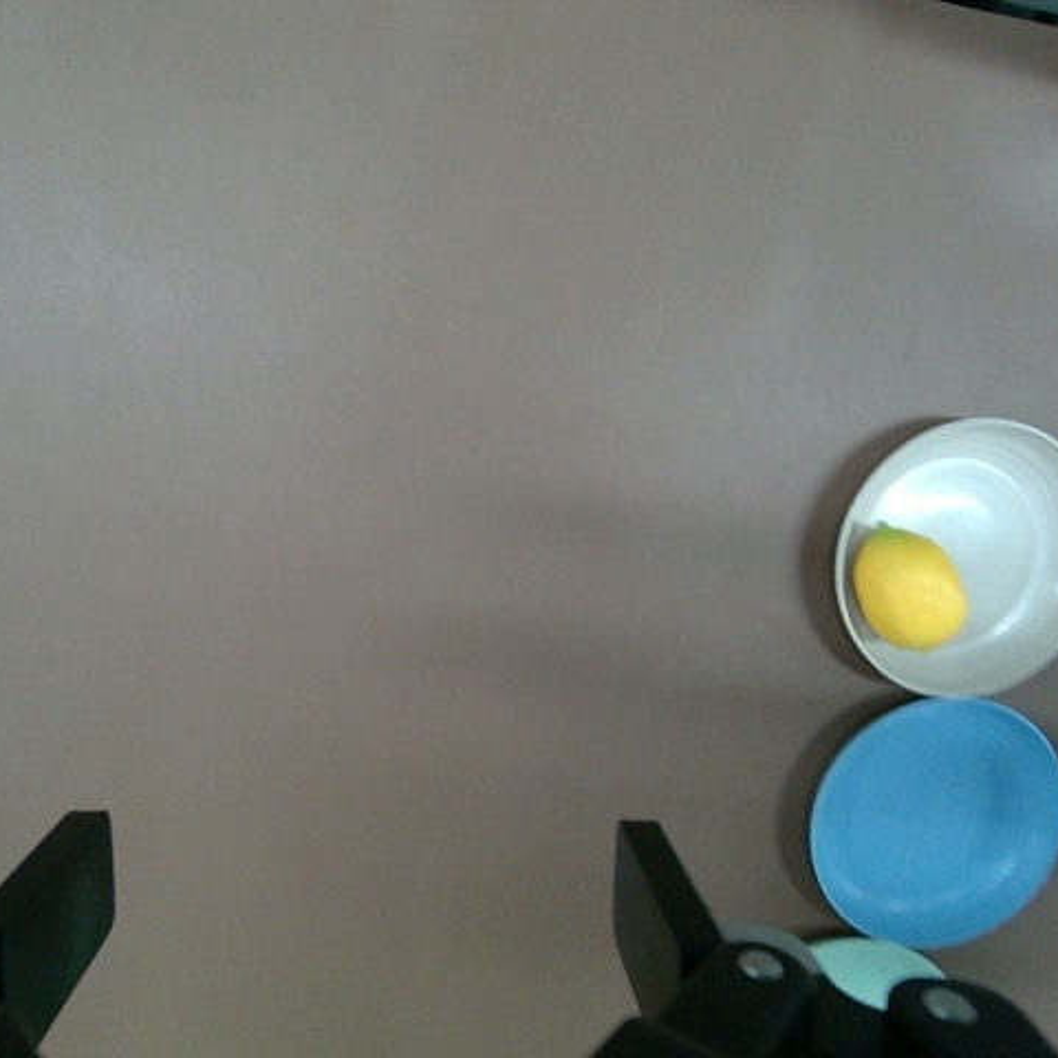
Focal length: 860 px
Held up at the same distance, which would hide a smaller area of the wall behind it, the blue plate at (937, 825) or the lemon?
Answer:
The lemon
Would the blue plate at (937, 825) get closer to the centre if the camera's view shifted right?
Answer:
Yes
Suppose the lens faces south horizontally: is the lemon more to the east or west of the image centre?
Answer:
West
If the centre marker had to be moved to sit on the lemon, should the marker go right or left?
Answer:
Right
